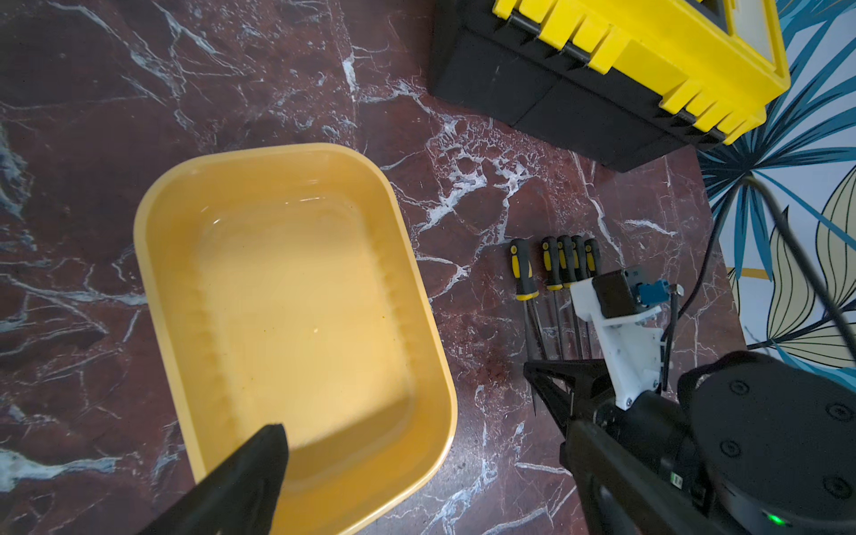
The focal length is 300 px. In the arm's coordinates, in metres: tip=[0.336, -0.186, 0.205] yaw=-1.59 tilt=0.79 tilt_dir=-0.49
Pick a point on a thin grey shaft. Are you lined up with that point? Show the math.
Thin grey shaft: pixel (554, 292)
Where the gripper would land if lowered straight down: (339, 375)
Gap right in the picture: about 0.254 m
Gap up in the picture: about 0.078 m
Picture right, in the arm's axes = (cos(yaw), sin(yaw)) = (cos(-1.59), sin(-1.59)) = (-0.019, -1.000)
Picture up, in the arm's axes = (-sin(yaw), cos(yaw)) = (1.000, -0.019)
Move = gap right * picture right + gap up * picture up = 0.254 * (-0.019, -1.000) + 0.078 * (1.000, -0.019) = (0.073, -0.255) m
New position = tip + move = (0.336, -0.186) + (0.073, -0.255) = (0.409, -0.441) m
Length of the move = sqrt(0.073^2 + (-0.255)^2) = 0.265 m
Lined up (within 0.02 m)? 0.265 >= 0.02, so no
